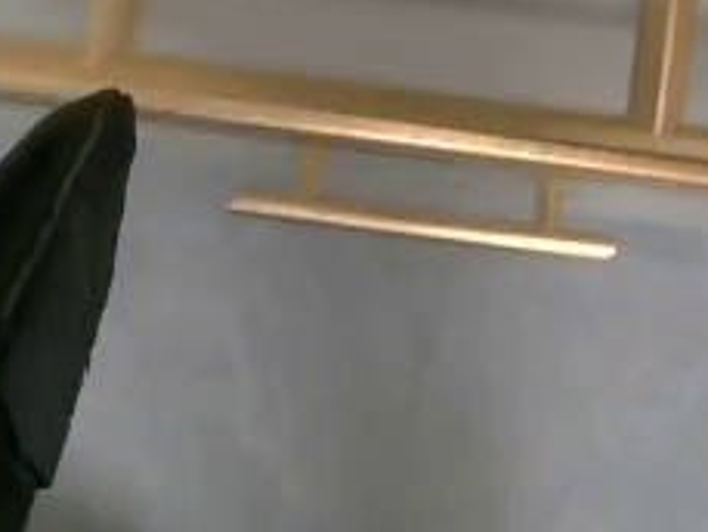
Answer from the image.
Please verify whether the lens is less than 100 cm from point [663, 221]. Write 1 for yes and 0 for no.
1
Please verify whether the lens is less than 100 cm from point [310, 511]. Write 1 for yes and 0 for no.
1
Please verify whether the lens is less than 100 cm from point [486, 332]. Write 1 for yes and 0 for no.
1
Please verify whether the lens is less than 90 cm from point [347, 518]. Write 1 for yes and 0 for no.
1
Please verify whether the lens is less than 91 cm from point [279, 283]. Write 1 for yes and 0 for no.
1
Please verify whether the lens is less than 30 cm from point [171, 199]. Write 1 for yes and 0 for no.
0
